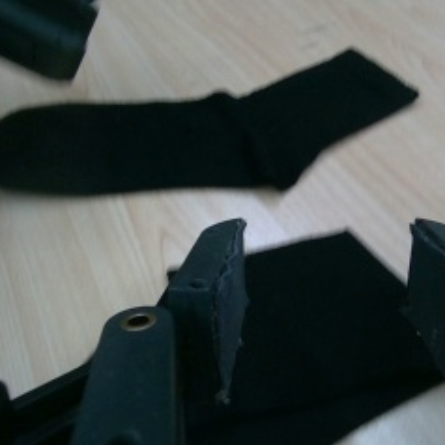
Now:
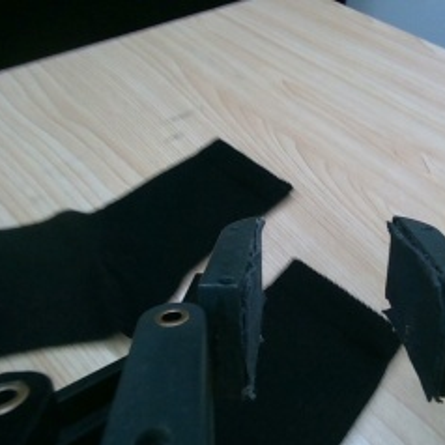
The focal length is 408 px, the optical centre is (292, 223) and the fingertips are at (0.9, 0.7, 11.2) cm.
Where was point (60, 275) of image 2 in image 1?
[216, 139]
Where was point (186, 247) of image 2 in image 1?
[322, 130]
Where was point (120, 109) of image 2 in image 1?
[261, 19]
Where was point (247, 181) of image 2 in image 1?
[376, 86]
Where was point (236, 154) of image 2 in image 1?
[366, 63]
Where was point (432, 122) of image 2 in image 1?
out of view
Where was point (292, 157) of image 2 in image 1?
[419, 71]
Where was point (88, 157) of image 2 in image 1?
[235, 55]
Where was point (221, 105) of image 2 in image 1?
[353, 22]
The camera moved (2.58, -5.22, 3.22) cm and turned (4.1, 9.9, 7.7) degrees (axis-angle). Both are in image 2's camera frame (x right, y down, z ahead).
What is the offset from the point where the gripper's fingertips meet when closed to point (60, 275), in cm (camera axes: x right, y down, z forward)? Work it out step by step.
Same point in image 1: (216, 139)
Lens distortion: small
With the camera's turn undone = (216, 139) rotated by (-4.1, -9.9, -7.7) degrees = (132, 182)
Shift in y = 182 - 275 = -93 px
Pixels from centre = 182 - 223 = -41 px
Depth = (focal length × move down - pixels from centre × move ahead) / shift = (408 × (-5.22) - (-41) × 3.22) / (-93) = (-2129.76 - (-132.02)) / (-93) = -1997.74 / (-93) = 21.5 cm
Right of the camera = (x - centre x) × depth / focal length = (60 - 292) × 21.5 / 408 = -12.2 cm
Down from the camera = (y - centre y) × depth / focal length = (275 - 223) × 21.5 / 408 = 2.7 cm
From the fingertips = (right, down, depth) - fingertips = (-12.2, 2.7, 21.5) - (0.9, 0.7, 11.2) = (-13.1, 2.0, 10.3) cm
Between the fingers? no
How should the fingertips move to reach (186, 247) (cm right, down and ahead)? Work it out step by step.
Same point in image 1: (322, 130)
Lens distortion: small
With the camera's turn undone = (322, 130) rotated by (-4.1, -9.9, -7.7) degrees = (241, 161)
Shift in y = 161 - 247 = -86 px
Pixels from centre = 161 - 223 = -62 px
Depth = (focal length × move down - pixels from centre × move ahead) / shift = (408 × (-5.22) - (-62) × 3.22) / (-86) = (-2129.76 - (-199.64)) / (-86) = -1930.12 / (-86) = 22.4 cm
Right of the camera = (x - centre x) × depth / focal length = (186 - 292) × 22.4 / 408 = -5.8 cm
Down from the camera = (y - centre y) × depth / focal length = (247 - 223) × 22.4 / 408 = 1.3 cm
From the fingertips = (right, down, depth) - fingertips = (-5.8, 1.3, 22.4) - (0.9, 0.7, 11.2) = (-6.7, 0.6, 11.2) cm
Between the fingers? no
